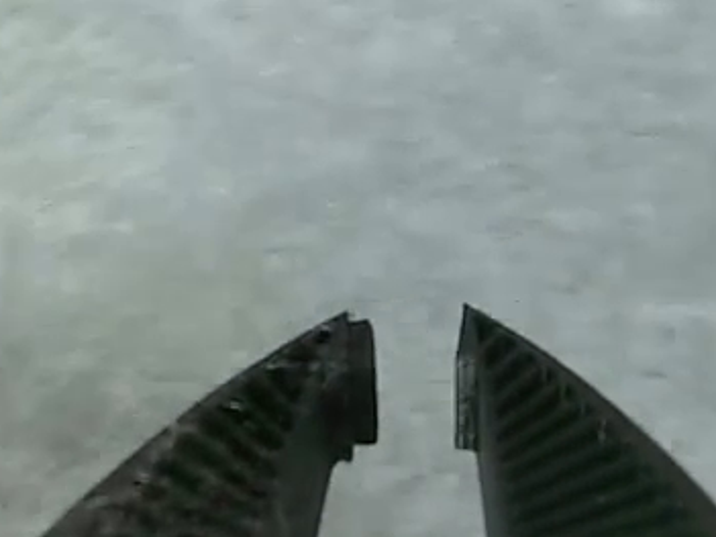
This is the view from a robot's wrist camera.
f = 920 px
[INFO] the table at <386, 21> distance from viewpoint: 11.2 inches
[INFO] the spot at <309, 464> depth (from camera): 4.6 inches
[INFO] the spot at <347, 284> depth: 11.2 inches
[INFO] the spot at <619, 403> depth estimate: 10.7 inches
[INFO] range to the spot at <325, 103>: 11.3 inches
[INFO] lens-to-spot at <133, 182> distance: 11.6 inches
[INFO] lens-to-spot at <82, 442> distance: 11.5 inches
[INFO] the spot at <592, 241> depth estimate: 10.8 inches
